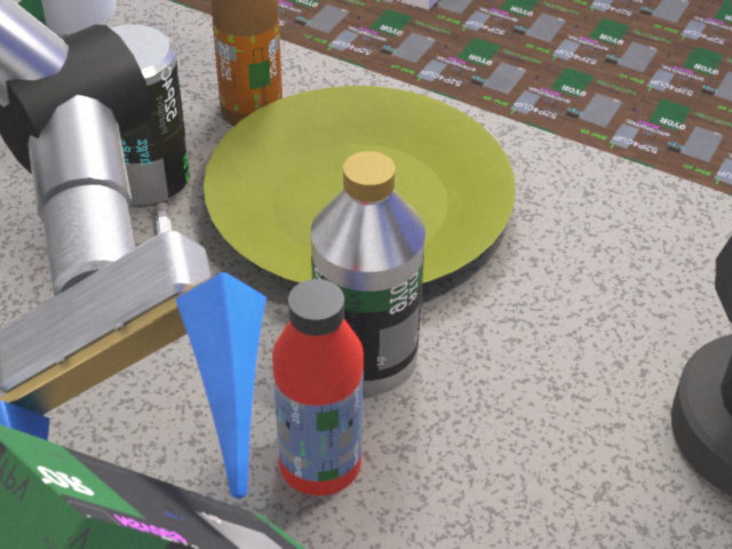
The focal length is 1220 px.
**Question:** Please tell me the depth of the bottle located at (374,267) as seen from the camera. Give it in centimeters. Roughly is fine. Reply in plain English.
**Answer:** Measured from the camera, the bottle located at (374,267) is 71 centimetres away.

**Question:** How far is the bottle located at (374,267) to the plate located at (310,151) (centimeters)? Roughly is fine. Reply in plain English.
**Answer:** A straight line from the bottle located at (374,267) to the plate located at (310,151) would be 27 centimetres long.

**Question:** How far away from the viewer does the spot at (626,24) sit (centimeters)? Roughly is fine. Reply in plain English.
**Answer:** The distance between the lens and the spot at (626,24) is 277 centimetres.

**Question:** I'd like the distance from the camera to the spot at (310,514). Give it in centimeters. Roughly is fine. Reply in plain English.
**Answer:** The distance between the camera and the spot at (310,514) comes out to 73 centimetres.

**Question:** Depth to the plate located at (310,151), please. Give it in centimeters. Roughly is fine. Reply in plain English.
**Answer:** The range from the camera to the plate located at (310,151) is 96 centimetres.

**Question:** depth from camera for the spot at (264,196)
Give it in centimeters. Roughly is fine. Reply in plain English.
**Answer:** The depth of the spot at (264,196) is 92 centimetres.

